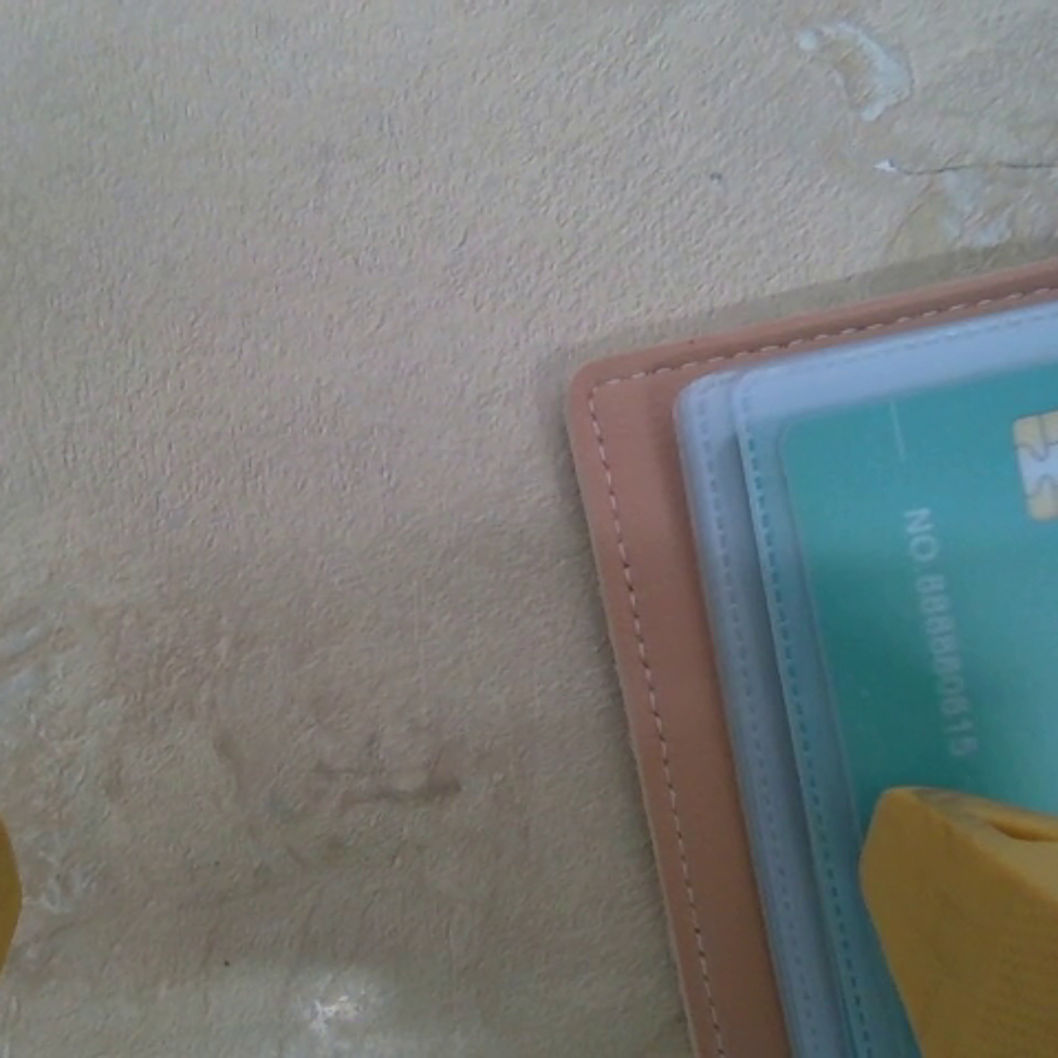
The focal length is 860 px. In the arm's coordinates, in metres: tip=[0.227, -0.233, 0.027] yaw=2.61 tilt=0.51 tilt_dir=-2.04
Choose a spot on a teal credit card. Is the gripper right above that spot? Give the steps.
Teal credit card: pixel (962, 620)
Going straight down, the gripper lands at: (434, 804)
Error right in the picture: about 0.057 m
Error up in the picture: about 0.024 m
Picture right, in the arm's axes = (cos(yaw), sin(yaw)) = (cos(2.61), sin(2.61)) = (-0.862, 0.507)
Picture up, in the arm's axes = (-sin(yaw), cos(yaw)) = (-0.507, -0.862)
Move = error right * picture right + error up * picture up = 0.057 * (-0.862, 0.507) + 0.024 * (-0.507, -0.862) = (-0.061, 0.008) m
New position = tip + move = (0.227, -0.233) + (-0.061, 0.008) = (0.166, -0.225) m
Length of the move = sqrt((-0.061)^2 + 0.008^2) = 0.062 m
Lined up (within 0.02 m)? 0.062 >= 0.02, so no
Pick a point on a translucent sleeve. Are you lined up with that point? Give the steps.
Translucent sleeve: pixel (763, 730)
Going straight down, the gripper lands at: (434, 804)
Error right in the picture: about 0.039 m
Error up in the picture: about 0.010 m
Picture right, in the arm's axes = (cos(yaw), sin(yaw)) = (cos(2.61), sin(2.61)) = (-0.862, 0.507)
Picture up, in the arm's axes = (-sin(yaw), cos(yaw)) = (-0.507, -0.862)
Move = error right * picture right + error up * picture up = 0.039 * (-0.862, 0.507) + 0.010 * (-0.507, -0.862) = (-0.039, 0.011) m
New position = tip + move = (0.227, -0.233) + (-0.039, 0.011) = (0.188, -0.222) m
Length of the move = sqrt((-0.039)^2 + 0.011^2) = 0.041 m
Lined up (within 0.02 m)? 0.041 >= 0.02, so no
